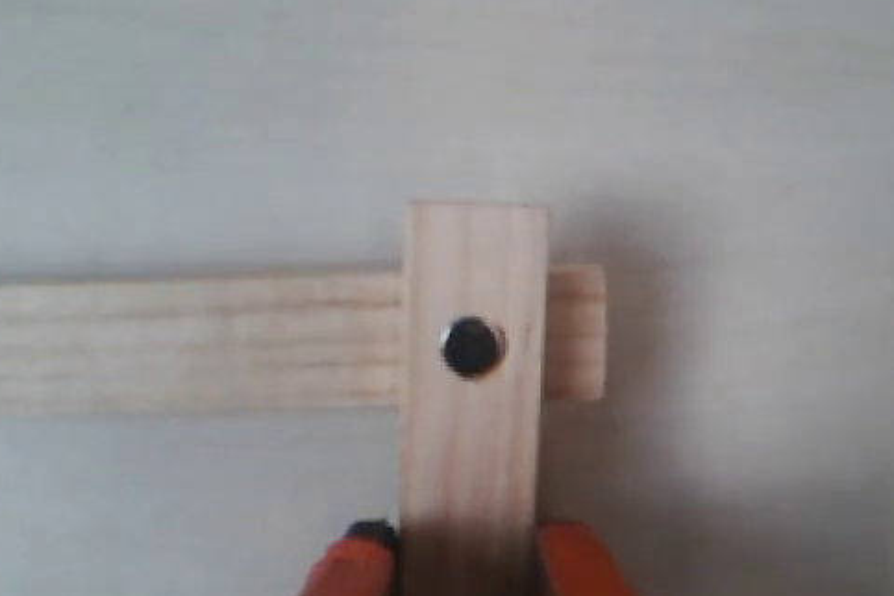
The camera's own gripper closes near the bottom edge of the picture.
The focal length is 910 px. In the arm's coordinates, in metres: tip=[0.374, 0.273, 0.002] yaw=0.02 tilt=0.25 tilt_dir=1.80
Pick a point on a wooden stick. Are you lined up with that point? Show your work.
Wooden stick: at (471, 424)
Spot straight below the gripper: (469, 587)
Error right in the image ~ -0.001 m
Error up in the image ~ 0.023 m
Image right, in the arm's axes = (cos(yaw), sin(yaw)) = (cos(0.02), sin(0.02)) = (1.000, 0.020)
Image up, in the arm's axes = (-sin(yaw), cos(yaw)) = (-0.020, 1.000)
Move = error right * image right + error up * image up = -0.001 * (1.000, 0.020) + 0.023 * (-0.020, 1.000) = (-0.001, 0.023) m
Goal = tip + move = (0.374, 0.273) + (-0.001, 0.023) = (0.373, 0.296) m
Distance to move = sqrt((-0.001)**2 + 0.023**2) = 0.023 m
Lined up (within 0.02 m)? 0.023 >= 0.02, so no
